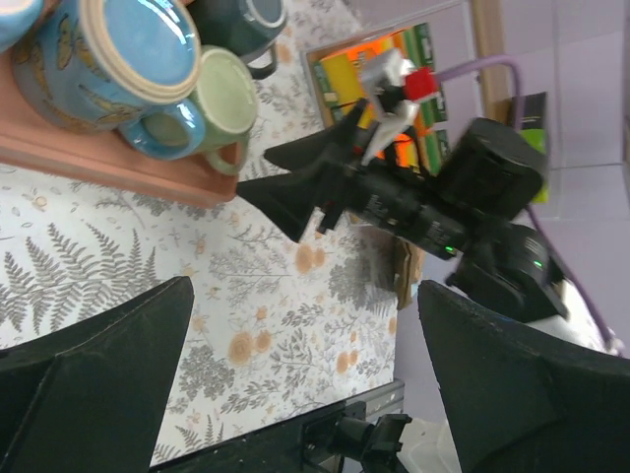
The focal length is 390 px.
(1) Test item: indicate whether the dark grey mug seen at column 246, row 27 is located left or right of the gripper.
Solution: Left
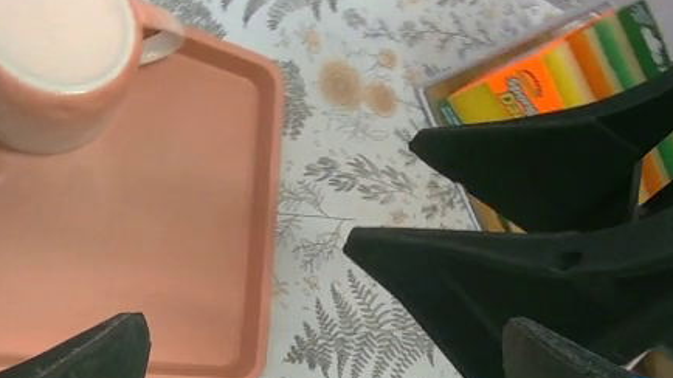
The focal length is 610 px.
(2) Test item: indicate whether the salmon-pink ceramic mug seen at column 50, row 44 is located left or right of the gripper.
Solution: Left
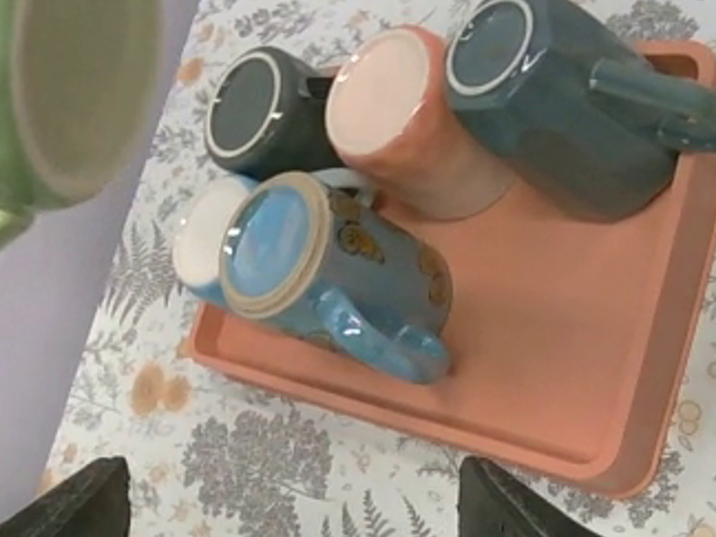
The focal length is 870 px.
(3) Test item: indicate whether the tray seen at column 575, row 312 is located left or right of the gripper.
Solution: Right
